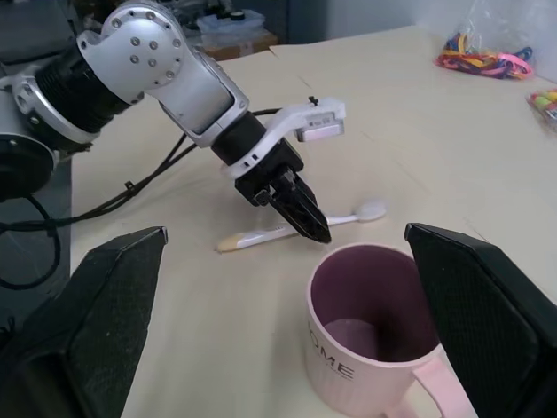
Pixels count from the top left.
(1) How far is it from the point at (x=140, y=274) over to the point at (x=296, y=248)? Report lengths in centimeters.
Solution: approx. 28 cm
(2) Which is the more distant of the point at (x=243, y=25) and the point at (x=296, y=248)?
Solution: the point at (x=243, y=25)
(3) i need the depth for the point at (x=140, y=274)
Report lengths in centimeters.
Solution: approx. 8 cm
